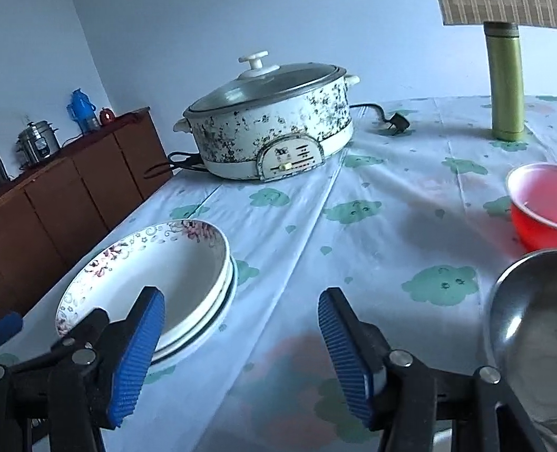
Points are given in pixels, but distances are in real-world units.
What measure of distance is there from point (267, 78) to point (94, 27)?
2480 mm

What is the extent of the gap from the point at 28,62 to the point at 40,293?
5.419ft

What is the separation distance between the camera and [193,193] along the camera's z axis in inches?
19.89

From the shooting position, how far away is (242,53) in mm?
1794

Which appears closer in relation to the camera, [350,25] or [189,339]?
[189,339]

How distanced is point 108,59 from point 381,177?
2.59m

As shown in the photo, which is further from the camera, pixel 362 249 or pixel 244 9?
pixel 244 9

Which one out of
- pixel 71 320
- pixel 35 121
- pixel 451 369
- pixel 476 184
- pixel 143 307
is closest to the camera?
pixel 143 307

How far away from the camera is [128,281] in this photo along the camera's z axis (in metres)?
0.31

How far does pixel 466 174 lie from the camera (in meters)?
0.36

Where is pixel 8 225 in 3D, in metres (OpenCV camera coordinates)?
(-1.470, 0.020, 1.322)

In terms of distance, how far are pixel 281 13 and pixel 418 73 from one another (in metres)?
0.84

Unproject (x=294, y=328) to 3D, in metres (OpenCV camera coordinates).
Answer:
(0.013, 0.080, 0.243)

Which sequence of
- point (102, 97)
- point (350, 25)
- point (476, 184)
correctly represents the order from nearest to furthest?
point (476, 184) → point (350, 25) → point (102, 97)

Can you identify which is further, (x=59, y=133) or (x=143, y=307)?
(x=59, y=133)

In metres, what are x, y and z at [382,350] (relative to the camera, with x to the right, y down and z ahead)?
(0.031, 0.036, 0.086)

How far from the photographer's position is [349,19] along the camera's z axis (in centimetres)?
147.5

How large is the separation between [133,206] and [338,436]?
2328 mm

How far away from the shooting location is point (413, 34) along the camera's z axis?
1.41 metres

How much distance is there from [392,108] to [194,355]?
24.65 inches

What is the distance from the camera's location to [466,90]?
147.2cm

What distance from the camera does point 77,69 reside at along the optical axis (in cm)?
201.3

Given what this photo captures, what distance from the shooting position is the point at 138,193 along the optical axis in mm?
2241
